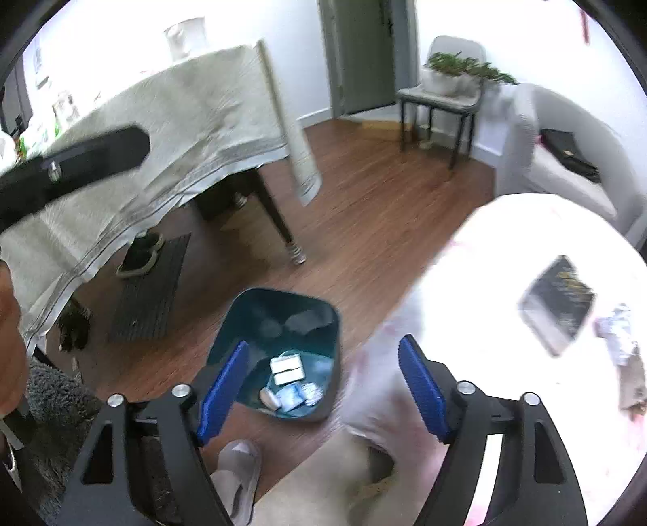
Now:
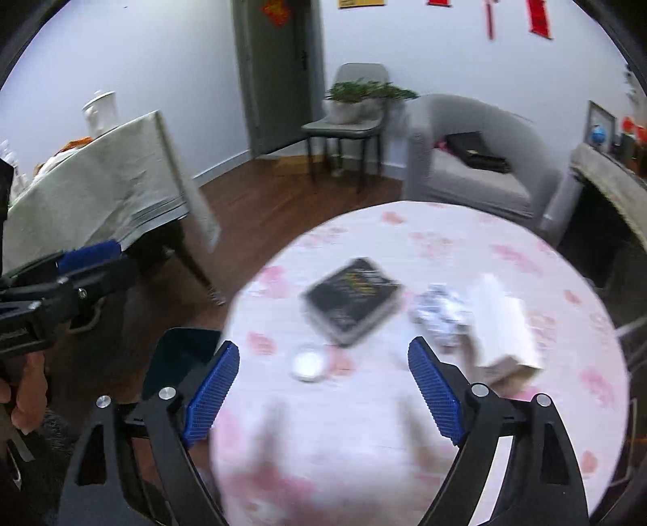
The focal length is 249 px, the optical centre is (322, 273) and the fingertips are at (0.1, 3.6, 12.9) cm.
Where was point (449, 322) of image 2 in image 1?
[633, 343]
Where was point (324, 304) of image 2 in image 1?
[551, 305]
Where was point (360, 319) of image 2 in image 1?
[578, 328]
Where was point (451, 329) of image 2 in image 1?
[632, 350]
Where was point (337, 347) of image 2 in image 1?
[550, 355]
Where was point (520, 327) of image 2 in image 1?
out of view
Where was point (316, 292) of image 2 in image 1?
[542, 290]
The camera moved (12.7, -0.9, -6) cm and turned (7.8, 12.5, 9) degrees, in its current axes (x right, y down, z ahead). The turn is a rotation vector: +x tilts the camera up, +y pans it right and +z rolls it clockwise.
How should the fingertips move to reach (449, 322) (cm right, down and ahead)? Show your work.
Same point in image 1: (633, 343)
Lens distortion: too large to triangulate
Estimated depth ≈ 16.3 cm
Right of the camera ≈ 9.3 cm
Down from the camera ≈ 3.6 cm
From the fingertips = (right, down, depth) - fingertips = (9.3, 3.6, 16.3) - (0.1, 3.6, 12.9) = (9.2, 0.0, 3.4) cm
Between the fingers? no
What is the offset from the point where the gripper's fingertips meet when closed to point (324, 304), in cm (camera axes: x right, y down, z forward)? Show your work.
Same point in image 1: (551, 305)
Lens distortion: too large to triangulate
Estimated depth ≈ 19.8 cm
Right of the camera = (x - centre x) × depth / focal length = (324 - 322) × 19.8 / 249 = 0.2 cm
Down from the camera = (y - centre y) × depth / focal length = (304 - 273) × 19.8 / 249 = 2.5 cm
From the fingertips = (right, down, depth) - fingertips = (0.2, 2.5, 19.8) - (0.1, 3.6, 12.9) = (0.1, -1.1, 6.9) cm
Between the fingers? no
